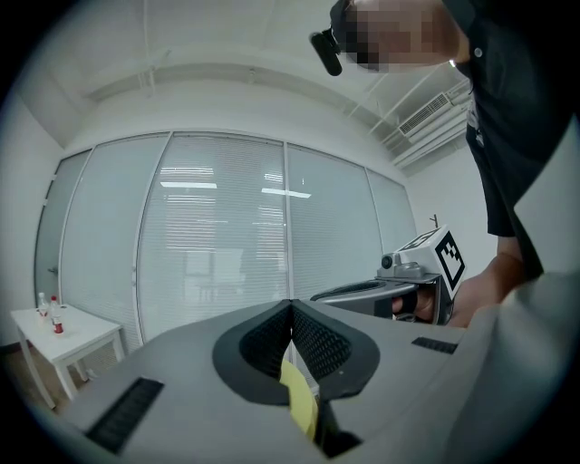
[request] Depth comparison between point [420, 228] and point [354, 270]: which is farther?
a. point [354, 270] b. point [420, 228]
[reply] b
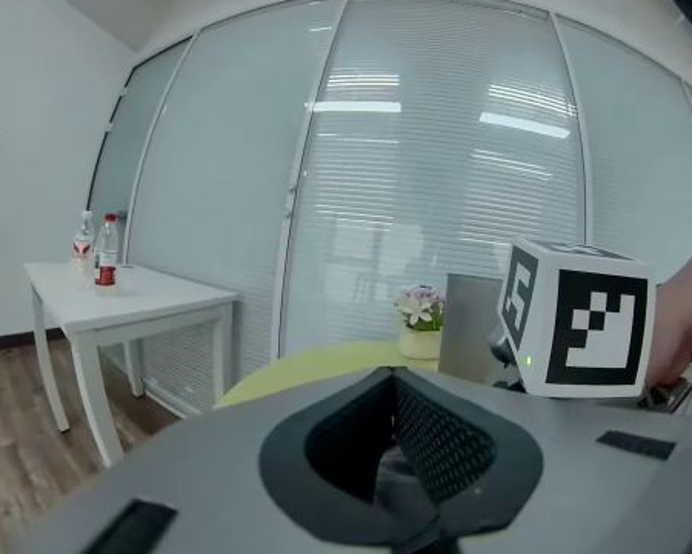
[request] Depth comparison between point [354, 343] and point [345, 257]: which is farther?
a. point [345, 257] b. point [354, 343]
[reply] a
